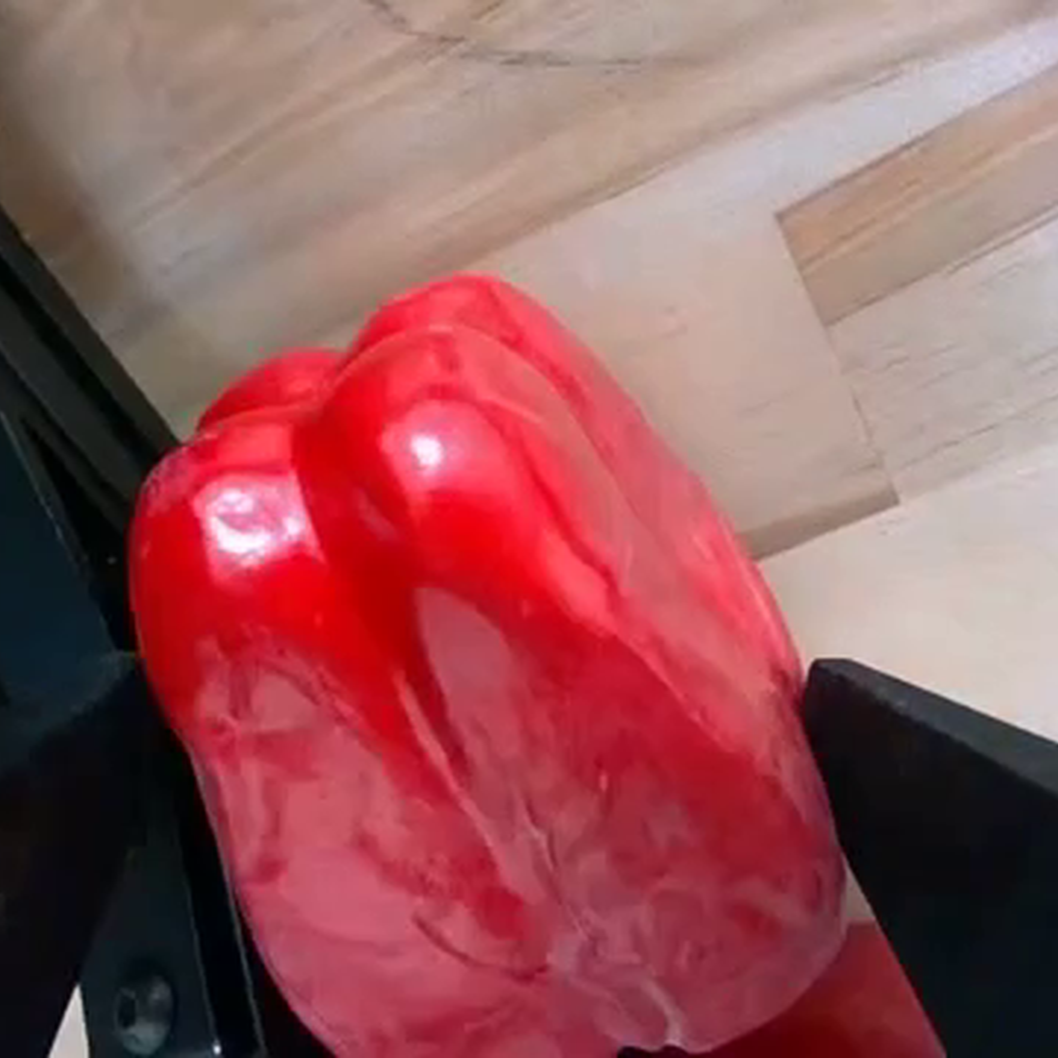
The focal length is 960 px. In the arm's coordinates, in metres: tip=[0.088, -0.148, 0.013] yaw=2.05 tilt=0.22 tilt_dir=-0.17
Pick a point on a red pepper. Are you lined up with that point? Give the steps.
Red pepper: at (480, 692)
Going straight down, the gripper lands at: (499, 702)
Offset right in the picture: about -0.002 m
Offset up in the picture: about 0.017 m
Picture right, in the arm's axes = (cos(yaw), sin(yaw)) = (cos(2.05), sin(2.05)) = (-0.461, 0.887)
Picture up, in the arm's axes = (-sin(yaw), cos(yaw)) = (-0.887, -0.461)
Move = offset right * picture right + offset up * picture up = -0.002 * (-0.461, 0.887) + 0.017 * (-0.887, -0.461) = (-0.014, -0.010) m
New position = tip + move = (0.088, -0.148) + (-0.014, -0.010) = (0.074, -0.158) m
Length of the move = sqrt((-0.014)^2 + (-0.010)^2) = 0.017 m
Lined up (within 0.02 m)? 0.017 < 0.02, so yes
